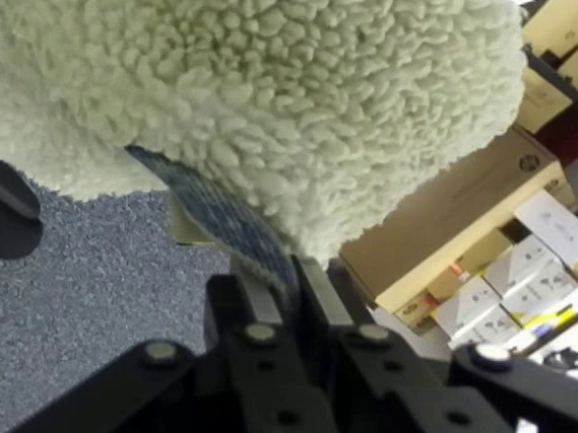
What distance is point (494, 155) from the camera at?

2.135 metres

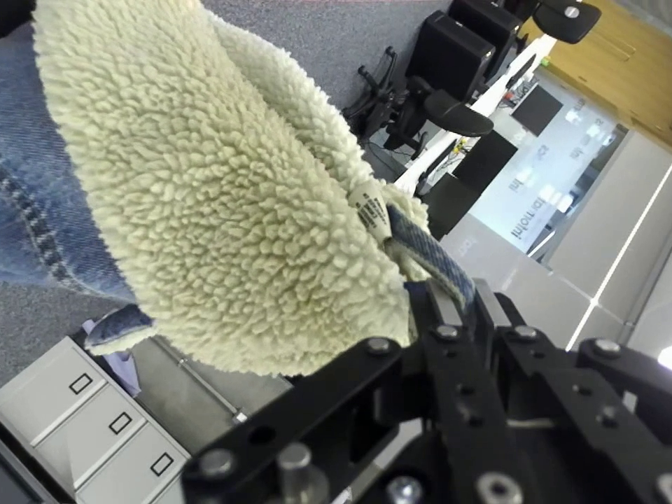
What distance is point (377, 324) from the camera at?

0.161 metres

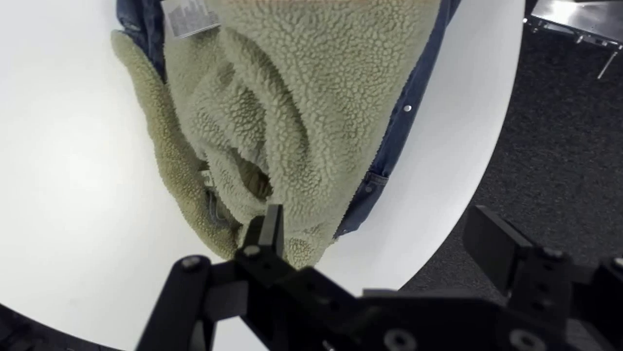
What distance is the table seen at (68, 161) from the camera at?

0.531 metres

